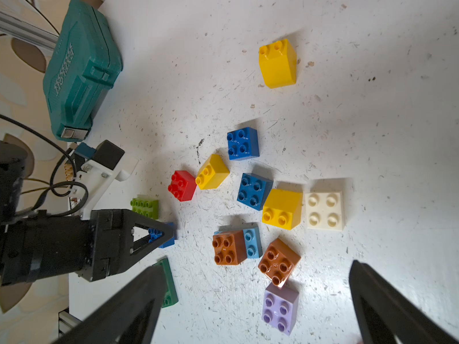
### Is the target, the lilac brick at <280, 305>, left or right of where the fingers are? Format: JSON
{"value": "right"}

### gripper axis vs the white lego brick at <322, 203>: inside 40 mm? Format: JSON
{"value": false}

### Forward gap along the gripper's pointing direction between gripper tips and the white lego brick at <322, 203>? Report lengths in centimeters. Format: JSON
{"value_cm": 8.3}

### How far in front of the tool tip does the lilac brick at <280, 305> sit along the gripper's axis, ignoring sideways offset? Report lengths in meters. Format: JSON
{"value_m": 0.052}

